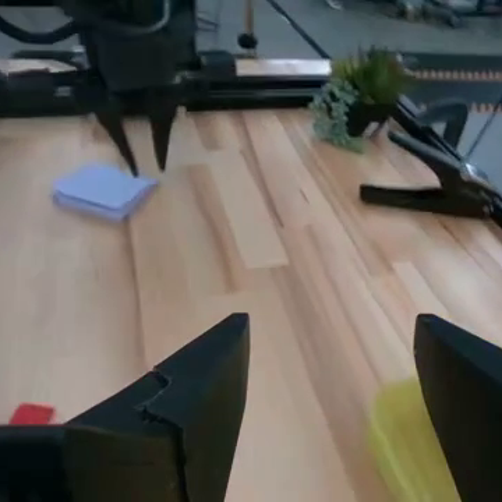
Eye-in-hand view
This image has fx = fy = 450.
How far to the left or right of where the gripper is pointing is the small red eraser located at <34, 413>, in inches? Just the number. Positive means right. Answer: -6.9
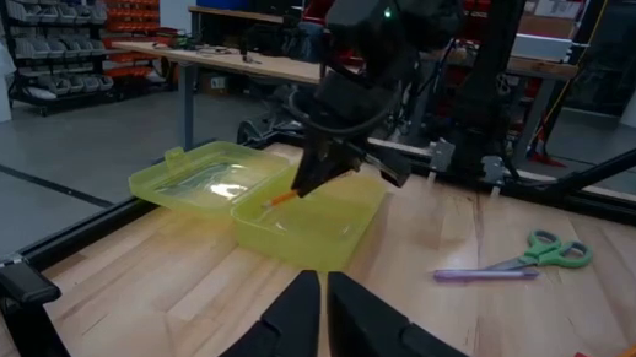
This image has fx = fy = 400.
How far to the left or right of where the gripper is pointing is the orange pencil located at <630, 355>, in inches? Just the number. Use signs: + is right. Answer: 11.5
